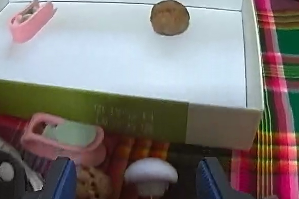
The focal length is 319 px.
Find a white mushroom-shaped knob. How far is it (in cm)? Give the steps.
Location: (150, 178)
Opposite edges: (138, 191), (178, 174)
Span in pixels = sqrt((178 - 138)^2 + (191 - 174)^2) = 43 px
Physical span ≈ 2.0 cm
Depth = focal length * physical span / span in pixels = 319 * 2.0 / 43 = 14.8 cm
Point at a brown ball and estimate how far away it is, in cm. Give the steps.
Location: (170, 16)
Opposite edges: (149, 17), (189, 17)
Span in pixels = 189 - 149 = 40 px
Physical span ≈ 3.0 cm
Depth = focal length * physical span / span in pixels = 319 * 3.0 / 40 = 23.9 cm
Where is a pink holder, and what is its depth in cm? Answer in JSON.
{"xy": [65, 139], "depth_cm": 16.0}
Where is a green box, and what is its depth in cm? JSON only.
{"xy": [83, 100], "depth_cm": 16.7}
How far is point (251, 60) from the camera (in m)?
0.19
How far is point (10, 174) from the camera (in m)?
0.15
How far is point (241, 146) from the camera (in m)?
0.17
